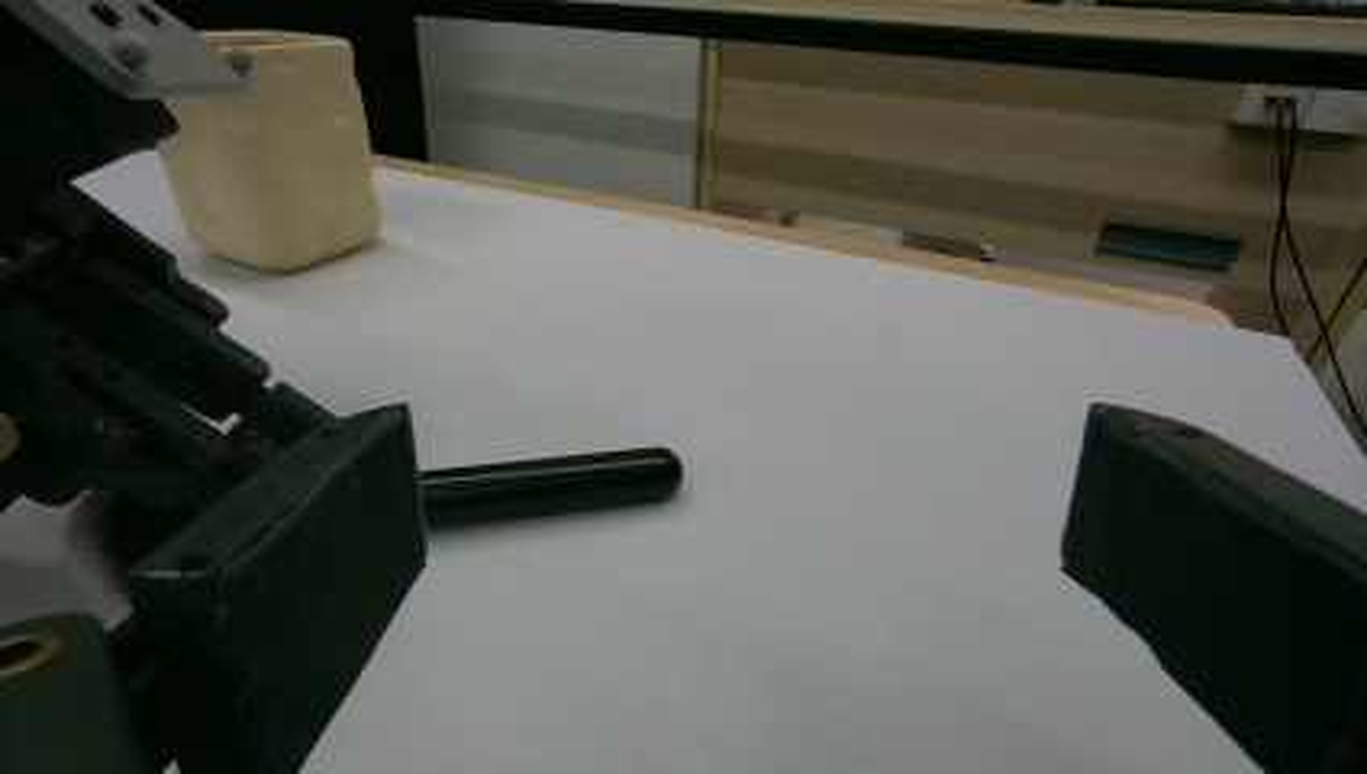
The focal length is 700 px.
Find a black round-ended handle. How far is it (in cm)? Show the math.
Position in the image: (585, 482)
Opposite edges: (550, 458), (556, 515)
Apparent size = √((556 − 550)² + (515 − 458)²) = 57 px
True size ≈ 1.8 cm
Depth = focal length × true size ÷ apparent size = 700 × 1.8 ÷ 57 = 22.1 cm
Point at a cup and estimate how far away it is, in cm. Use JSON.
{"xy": [269, 153], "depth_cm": 33.6}
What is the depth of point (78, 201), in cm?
17.8
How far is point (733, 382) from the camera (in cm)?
29.4
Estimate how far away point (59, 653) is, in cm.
5.4
